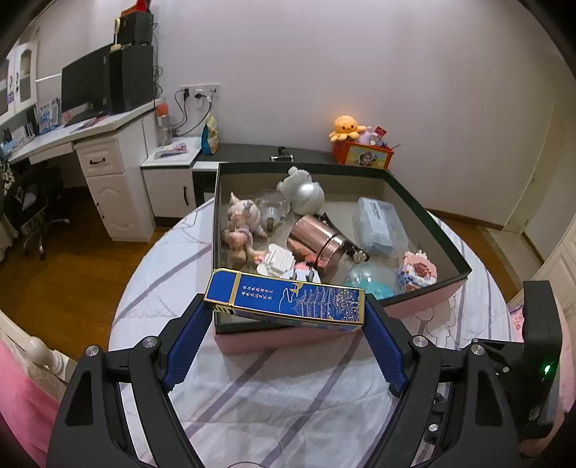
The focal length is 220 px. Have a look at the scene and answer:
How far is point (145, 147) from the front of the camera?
963 millimetres

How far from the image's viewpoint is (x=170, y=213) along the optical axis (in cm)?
118.9

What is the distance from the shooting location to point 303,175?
0.985 ft

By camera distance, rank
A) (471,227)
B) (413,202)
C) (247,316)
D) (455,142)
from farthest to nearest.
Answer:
(471,227)
(455,142)
(413,202)
(247,316)

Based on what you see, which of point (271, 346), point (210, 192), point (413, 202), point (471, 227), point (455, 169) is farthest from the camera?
point (471, 227)

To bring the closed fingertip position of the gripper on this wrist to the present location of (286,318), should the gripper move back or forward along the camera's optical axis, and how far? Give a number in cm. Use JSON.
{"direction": "back", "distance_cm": 3.4}

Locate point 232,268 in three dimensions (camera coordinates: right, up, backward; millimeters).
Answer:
(-55, -33, -231)

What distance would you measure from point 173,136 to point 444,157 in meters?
2.004

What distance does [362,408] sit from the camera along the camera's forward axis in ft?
0.449

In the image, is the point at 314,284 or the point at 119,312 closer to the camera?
the point at 314,284

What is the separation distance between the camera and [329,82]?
3.436ft

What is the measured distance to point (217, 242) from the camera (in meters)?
0.199

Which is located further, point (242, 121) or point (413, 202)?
point (242, 121)

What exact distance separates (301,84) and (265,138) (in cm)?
41.3

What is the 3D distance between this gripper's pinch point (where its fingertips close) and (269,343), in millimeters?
58

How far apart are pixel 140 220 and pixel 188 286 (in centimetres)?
109.4

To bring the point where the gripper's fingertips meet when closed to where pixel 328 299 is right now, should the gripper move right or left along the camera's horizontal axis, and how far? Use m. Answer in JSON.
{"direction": "right", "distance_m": 0.022}

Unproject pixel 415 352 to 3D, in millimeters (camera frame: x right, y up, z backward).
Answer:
(49, -43, -63)

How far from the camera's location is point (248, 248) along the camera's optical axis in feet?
0.767

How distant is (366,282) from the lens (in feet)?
0.669

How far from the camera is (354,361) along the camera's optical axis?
17.1cm

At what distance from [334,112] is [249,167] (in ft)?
3.806

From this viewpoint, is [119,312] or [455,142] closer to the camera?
[119,312]

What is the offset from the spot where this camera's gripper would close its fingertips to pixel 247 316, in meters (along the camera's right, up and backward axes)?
(-0.017, -0.005, 0.027)

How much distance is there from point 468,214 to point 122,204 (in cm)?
293.9

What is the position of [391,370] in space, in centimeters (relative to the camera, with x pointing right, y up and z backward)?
(4.1, -5.0, -6.5)

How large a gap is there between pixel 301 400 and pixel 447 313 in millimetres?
209
